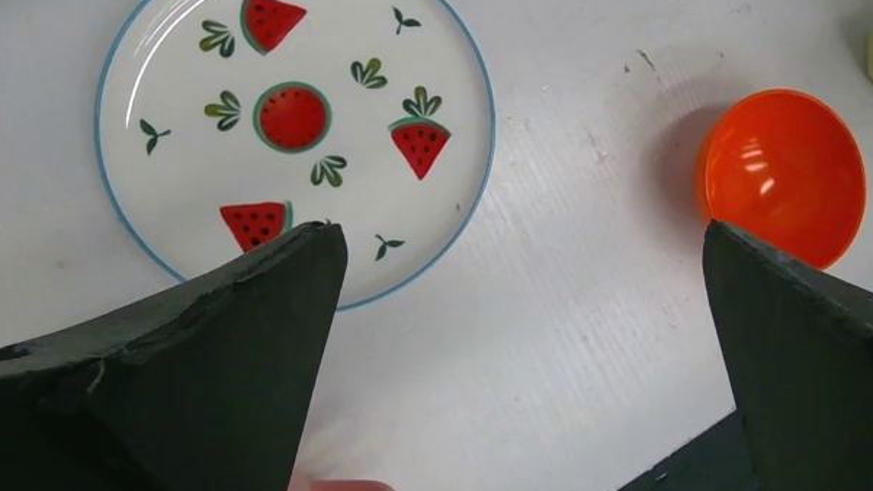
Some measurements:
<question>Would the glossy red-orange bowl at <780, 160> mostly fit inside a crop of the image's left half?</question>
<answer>No.</answer>
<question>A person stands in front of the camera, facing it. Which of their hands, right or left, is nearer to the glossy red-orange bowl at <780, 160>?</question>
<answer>Left.</answer>
